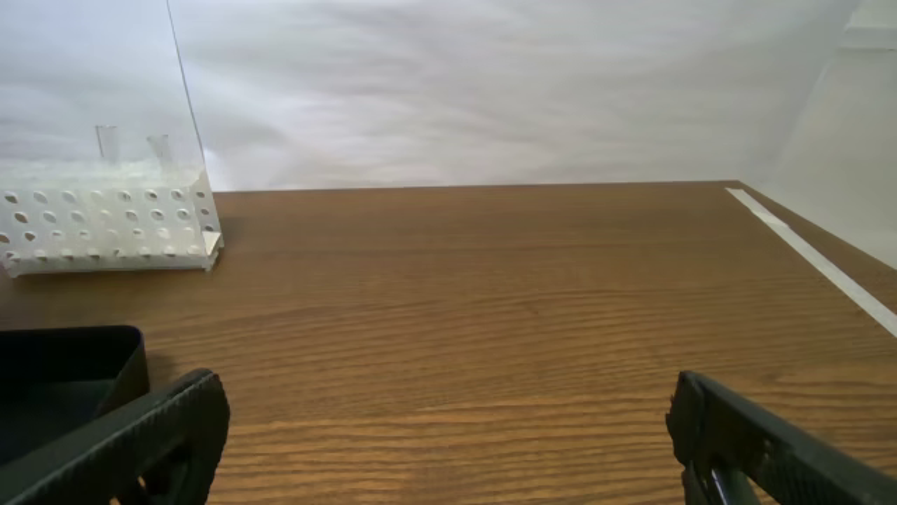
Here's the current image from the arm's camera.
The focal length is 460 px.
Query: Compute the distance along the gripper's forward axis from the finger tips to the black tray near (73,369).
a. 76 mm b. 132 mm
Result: b. 132 mm
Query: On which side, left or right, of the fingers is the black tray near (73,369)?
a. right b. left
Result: b. left
